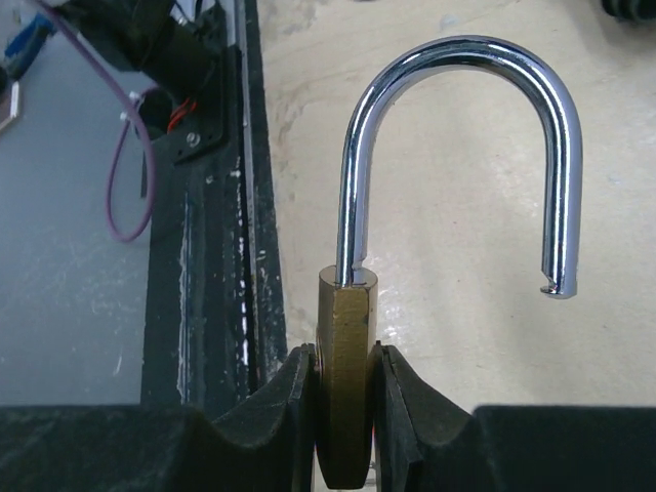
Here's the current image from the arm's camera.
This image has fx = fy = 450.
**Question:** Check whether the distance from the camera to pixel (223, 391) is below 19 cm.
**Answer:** No.

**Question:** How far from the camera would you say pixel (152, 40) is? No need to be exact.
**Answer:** 41 cm.

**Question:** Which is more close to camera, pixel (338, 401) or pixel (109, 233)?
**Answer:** Pixel (338, 401).

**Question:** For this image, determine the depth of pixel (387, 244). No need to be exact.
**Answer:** 32 cm.

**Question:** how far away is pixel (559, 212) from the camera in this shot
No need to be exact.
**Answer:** 10 cm.

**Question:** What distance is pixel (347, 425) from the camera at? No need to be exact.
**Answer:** 11 cm.

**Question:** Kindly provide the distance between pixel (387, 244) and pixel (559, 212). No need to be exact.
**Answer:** 22 cm.

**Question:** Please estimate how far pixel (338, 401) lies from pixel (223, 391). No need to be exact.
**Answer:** 26 cm.

